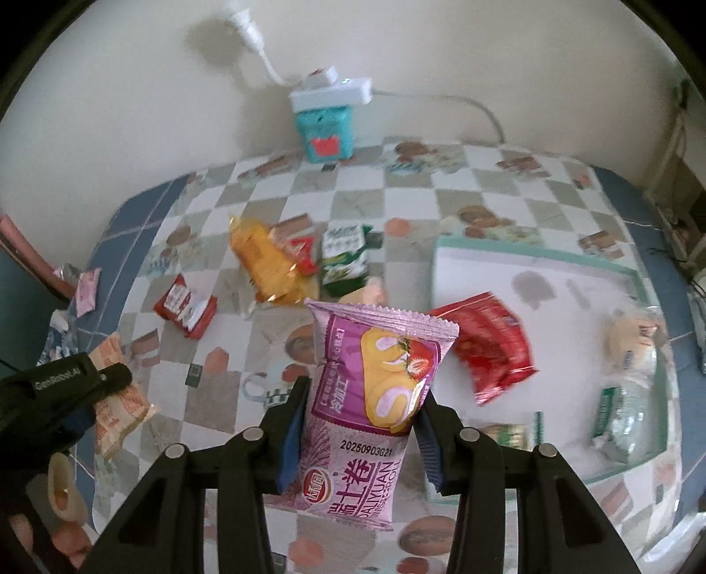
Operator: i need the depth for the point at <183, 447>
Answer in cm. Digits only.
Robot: 6.5
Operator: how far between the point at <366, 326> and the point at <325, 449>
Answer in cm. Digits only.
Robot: 4.5
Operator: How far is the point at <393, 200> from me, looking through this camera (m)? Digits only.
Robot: 0.321
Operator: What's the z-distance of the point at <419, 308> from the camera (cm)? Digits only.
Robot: 25.1
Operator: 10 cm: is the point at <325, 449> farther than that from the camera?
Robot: no
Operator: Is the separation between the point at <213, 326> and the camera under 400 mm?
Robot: yes
